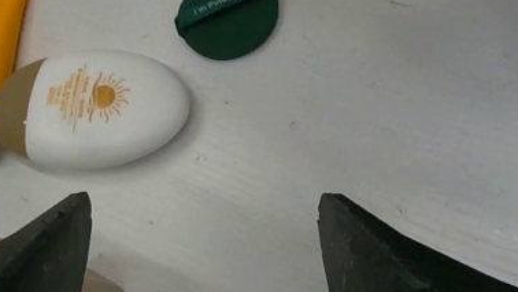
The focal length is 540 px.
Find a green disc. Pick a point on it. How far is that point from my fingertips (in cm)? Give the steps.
Where the fingertips would meet: at (201, 210), depth ~ 14.9 cm
Green disc: at (226, 15), depth ~ 26.9 cm
Forward = object depth - fingertip depth = 26.9 - 14.9 = 12.0 cm
Right of the fingertips ~ 1.1 cm
Down from the fingertips ~ -7.8 cm
Total distance = sqrt(forward**2 + right**2 + down**2) = sqrt(12.0**2 + 1.1**2 + (-7.8)**2) = 14.4 cm
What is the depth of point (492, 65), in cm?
23.0
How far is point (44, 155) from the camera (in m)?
0.254
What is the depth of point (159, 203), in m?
0.248
